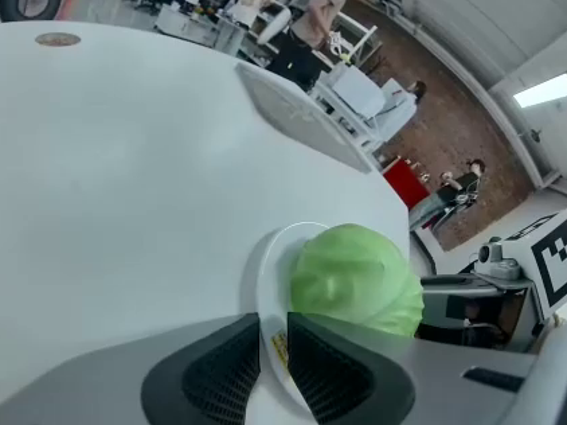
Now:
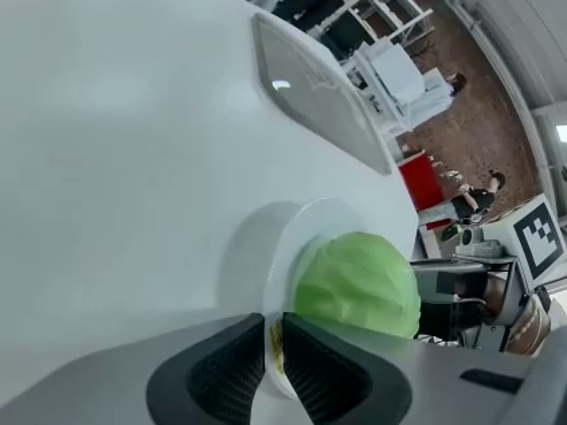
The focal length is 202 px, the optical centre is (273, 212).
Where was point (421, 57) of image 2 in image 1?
[376, 72]
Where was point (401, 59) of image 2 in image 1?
[358, 79]
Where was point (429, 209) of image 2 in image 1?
[418, 205]
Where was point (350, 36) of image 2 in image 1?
[308, 69]
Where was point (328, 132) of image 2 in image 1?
[313, 145]
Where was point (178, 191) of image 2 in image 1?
[229, 181]
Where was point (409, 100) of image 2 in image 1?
[373, 113]
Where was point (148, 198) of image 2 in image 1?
[213, 185]
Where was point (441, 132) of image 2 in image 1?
[411, 135]
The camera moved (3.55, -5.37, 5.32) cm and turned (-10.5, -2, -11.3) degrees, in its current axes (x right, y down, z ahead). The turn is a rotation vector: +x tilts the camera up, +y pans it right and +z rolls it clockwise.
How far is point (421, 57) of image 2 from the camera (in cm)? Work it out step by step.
Same point in image 1: (376, 72)
Lens distortion: too large to triangulate
Estimated depth ~ 251.9 cm
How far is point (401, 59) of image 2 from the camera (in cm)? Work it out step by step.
Same point in image 1: (358, 79)
Lens distortion: too large to triangulate
Estimated depth ~ 106.6 cm
